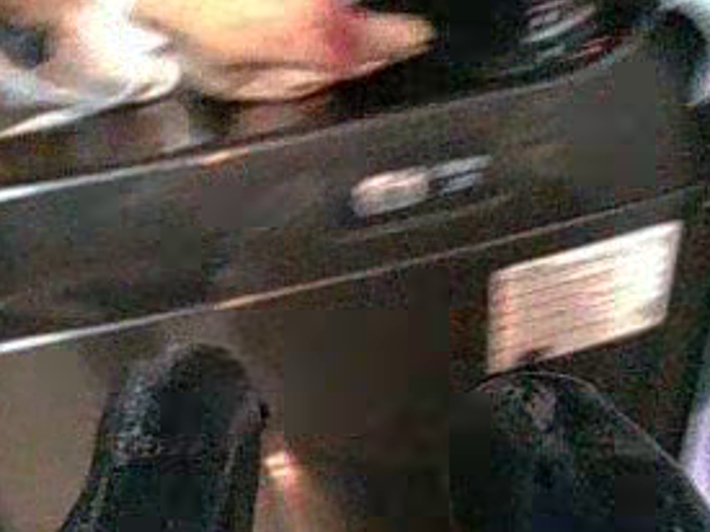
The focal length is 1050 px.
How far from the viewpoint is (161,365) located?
0.09 metres

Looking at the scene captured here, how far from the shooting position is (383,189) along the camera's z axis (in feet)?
1.04

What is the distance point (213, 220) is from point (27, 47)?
94mm

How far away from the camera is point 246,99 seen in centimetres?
33.7

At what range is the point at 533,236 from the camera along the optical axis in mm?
339

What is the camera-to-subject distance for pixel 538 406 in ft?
0.30

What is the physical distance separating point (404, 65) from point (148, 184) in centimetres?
9.2

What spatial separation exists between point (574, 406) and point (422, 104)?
0.757ft

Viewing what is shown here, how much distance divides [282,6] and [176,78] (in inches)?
1.95

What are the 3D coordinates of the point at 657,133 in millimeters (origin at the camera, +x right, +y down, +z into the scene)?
(93, -41, 336)

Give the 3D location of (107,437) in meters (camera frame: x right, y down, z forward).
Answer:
(-0.020, 0.013, 0.080)

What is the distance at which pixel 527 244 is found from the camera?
341mm

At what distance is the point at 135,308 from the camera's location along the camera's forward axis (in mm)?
324

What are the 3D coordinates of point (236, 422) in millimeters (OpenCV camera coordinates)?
(-10, 13, 85)

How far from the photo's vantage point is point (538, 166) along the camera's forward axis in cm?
32.9

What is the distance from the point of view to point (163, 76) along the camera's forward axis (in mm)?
350

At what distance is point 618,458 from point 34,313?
0.27m
